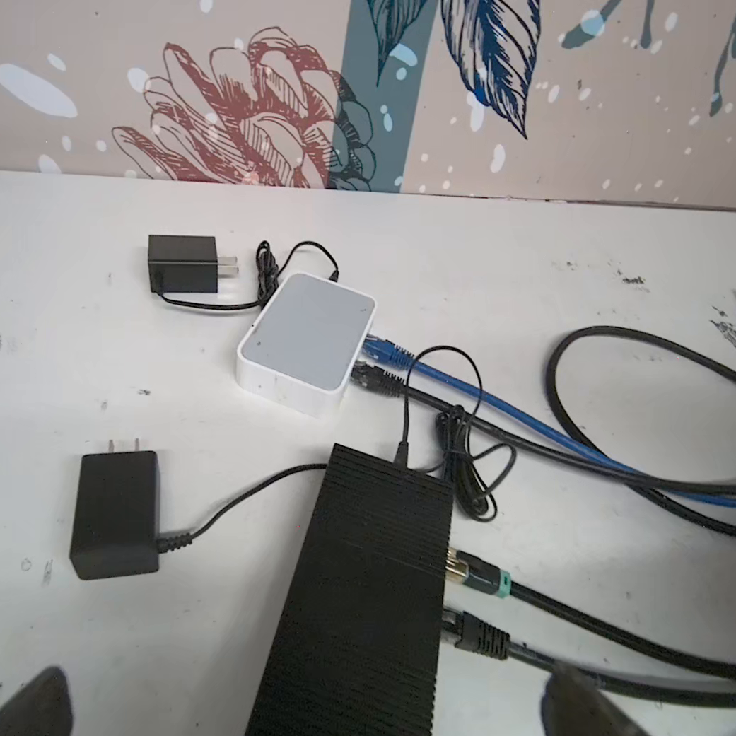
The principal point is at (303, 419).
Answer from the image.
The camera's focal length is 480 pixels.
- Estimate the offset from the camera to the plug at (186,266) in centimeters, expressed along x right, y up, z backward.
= -8.2, 9.7, -33.8
